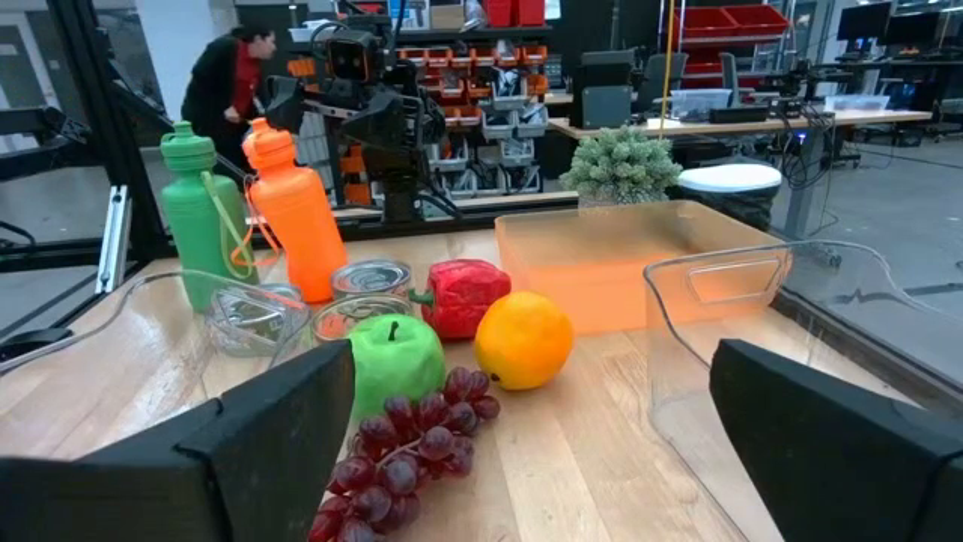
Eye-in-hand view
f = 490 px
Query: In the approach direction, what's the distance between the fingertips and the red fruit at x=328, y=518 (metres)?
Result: Roughly 0.089 metres ahead of the tips.
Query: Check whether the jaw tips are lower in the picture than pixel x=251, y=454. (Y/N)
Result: N.
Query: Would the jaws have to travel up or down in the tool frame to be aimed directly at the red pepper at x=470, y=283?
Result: You'd move down.
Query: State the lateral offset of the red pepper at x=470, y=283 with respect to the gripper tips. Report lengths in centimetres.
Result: From here, 2.4 centimetres to the left.
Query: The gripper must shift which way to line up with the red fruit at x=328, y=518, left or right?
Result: Left, as far as I can tell.
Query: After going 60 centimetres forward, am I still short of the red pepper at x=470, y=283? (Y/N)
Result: N.
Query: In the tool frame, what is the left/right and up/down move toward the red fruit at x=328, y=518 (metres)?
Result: The gripper should go 0.089 metres to the left and 0.145 metres down.
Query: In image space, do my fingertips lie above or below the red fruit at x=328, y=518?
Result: The fingertips appear above the red fruit at x=328, y=518 in the 2D image.
